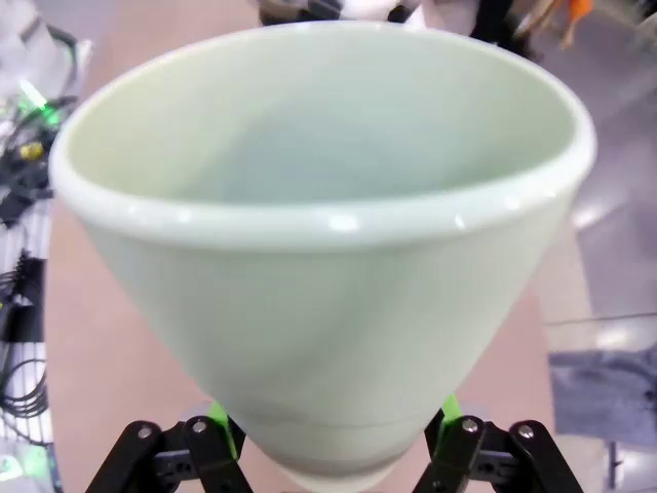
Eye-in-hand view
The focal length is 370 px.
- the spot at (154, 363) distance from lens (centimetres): 34.3
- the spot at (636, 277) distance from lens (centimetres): 146.3
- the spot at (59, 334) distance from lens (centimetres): 33.3
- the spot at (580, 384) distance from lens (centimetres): 73.5
